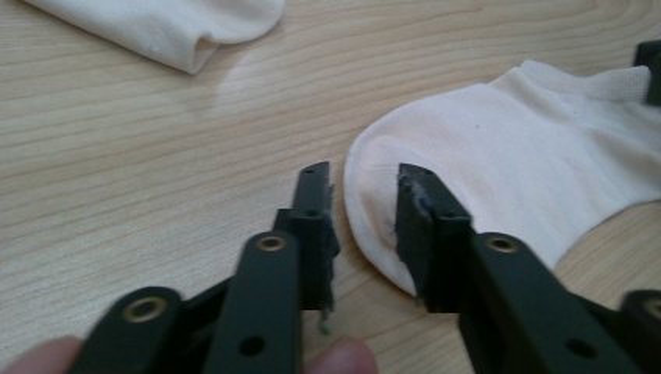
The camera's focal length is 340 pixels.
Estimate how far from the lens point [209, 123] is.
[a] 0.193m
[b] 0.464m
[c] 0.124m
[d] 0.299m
c
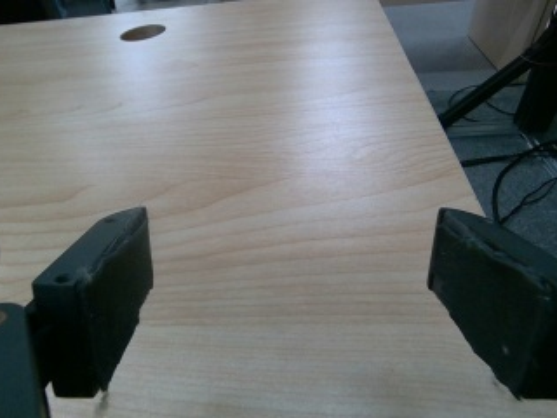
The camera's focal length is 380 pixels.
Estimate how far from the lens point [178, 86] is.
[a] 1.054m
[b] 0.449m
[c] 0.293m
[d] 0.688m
c
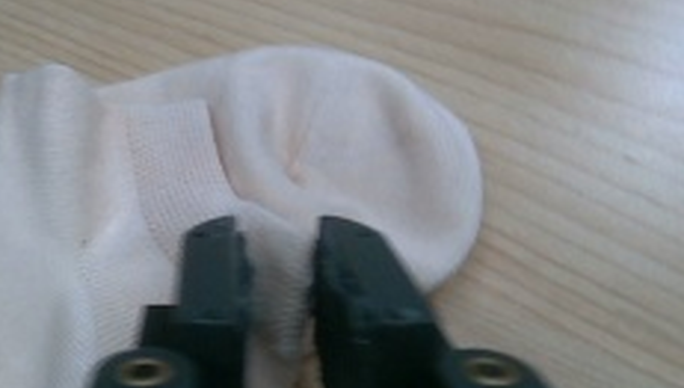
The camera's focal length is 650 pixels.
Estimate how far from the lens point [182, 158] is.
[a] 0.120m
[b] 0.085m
a
